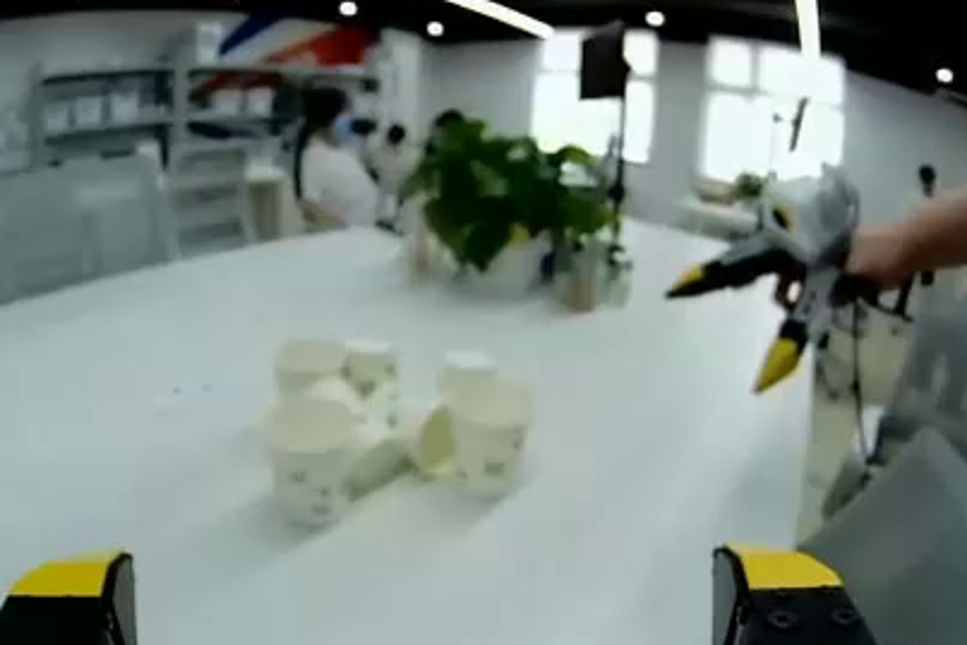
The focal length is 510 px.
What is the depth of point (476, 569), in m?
0.337
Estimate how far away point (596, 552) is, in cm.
34.9
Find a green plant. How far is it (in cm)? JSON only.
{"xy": [495, 190], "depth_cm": 75.9}
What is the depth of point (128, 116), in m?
3.887
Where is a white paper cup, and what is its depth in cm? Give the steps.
Location: (308, 435)
Opposite edges: (269, 458), (353, 464)
Apparent size = sqrt((353 - 269)^2 + (464 - 458)^2) = 84 px
True size ≈ 6.1 cm
Distance = focal length * true size / apparent size = 510 * 6.1 / 84 = 37.0 cm
